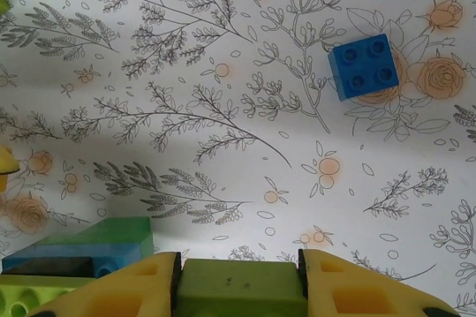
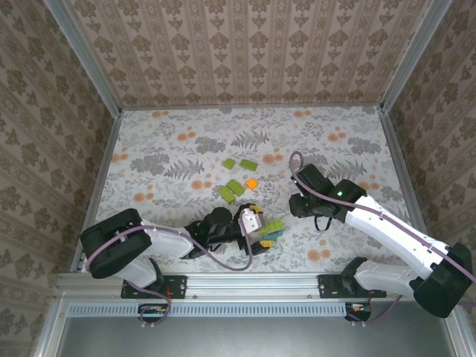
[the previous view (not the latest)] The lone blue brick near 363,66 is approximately 0.034 m in width.
